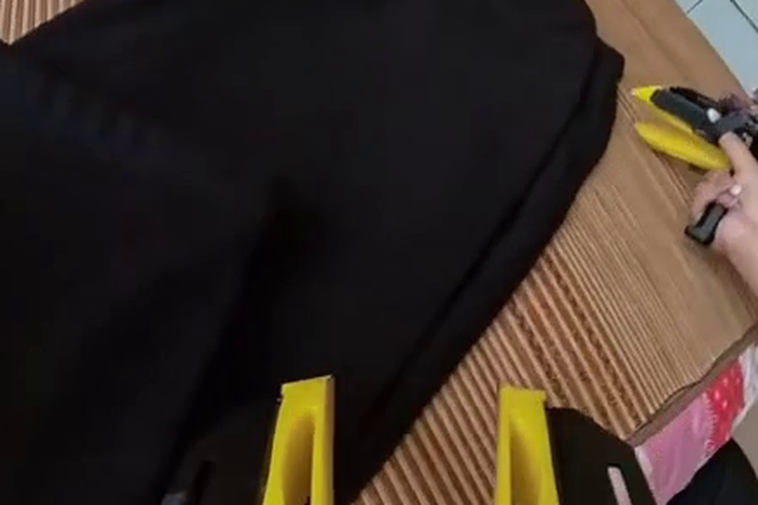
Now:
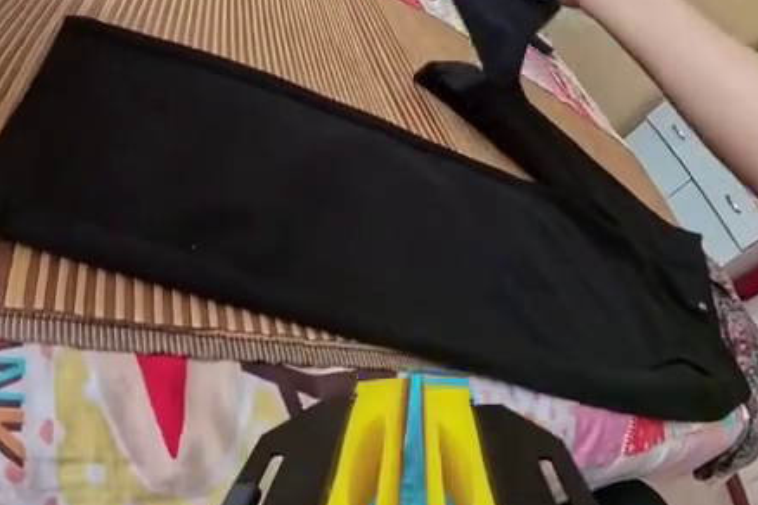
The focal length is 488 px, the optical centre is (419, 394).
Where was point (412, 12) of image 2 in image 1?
out of view
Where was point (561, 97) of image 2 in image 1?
out of view
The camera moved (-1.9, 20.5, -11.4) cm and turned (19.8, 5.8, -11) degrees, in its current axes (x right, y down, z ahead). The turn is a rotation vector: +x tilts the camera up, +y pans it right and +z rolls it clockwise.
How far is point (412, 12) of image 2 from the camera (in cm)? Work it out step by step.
Same point in image 1: out of view, so can't triangulate
Estimated depth ≈ 86.1 cm
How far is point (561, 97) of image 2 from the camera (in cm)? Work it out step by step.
Same point in image 1: out of view, so can't triangulate
Estimated depth ≈ 128.0 cm
